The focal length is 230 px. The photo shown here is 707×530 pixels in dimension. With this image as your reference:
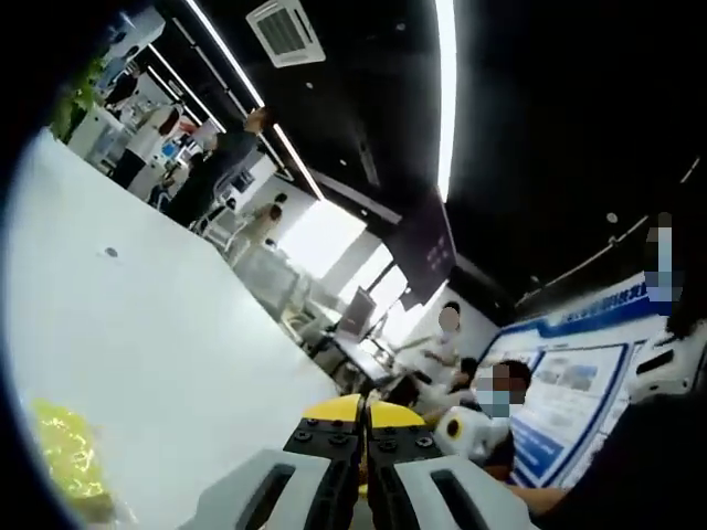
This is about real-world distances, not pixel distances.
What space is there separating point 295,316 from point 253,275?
101.4 cm

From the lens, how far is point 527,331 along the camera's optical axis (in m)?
2.887

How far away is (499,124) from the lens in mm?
1392

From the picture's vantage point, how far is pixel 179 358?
0.971ft

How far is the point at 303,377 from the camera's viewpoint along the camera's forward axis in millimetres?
645

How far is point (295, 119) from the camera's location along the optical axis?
3.105 m

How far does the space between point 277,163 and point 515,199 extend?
5.837 metres

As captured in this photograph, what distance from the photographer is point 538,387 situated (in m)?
1.640

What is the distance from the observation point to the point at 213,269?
2.610 feet

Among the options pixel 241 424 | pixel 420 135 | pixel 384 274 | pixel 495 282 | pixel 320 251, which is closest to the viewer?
pixel 241 424

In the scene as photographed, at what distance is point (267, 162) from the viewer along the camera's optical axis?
5305mm

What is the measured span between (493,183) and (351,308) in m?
2.205

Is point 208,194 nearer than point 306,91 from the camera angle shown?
Yes

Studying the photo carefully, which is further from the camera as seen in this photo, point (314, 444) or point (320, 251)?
point (320, 251)

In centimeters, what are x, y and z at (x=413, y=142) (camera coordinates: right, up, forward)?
(57.6, 173.1, 236.7)

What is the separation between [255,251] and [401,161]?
237.4 cm

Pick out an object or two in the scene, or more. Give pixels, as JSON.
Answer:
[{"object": "blue-and-white wall board", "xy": [569, 392]}]

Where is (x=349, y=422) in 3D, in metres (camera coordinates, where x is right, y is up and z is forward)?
(-0.006, -0.051, 0.079)
